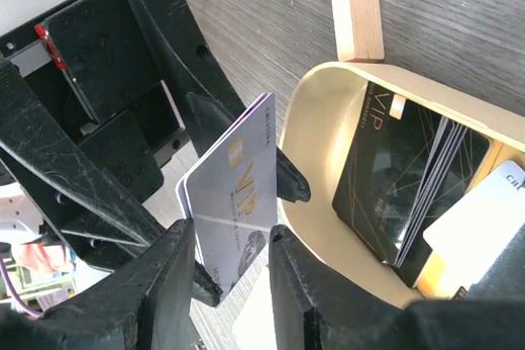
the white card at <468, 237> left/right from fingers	Right: 10 centimeters.
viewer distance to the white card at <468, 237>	18 centimeters.
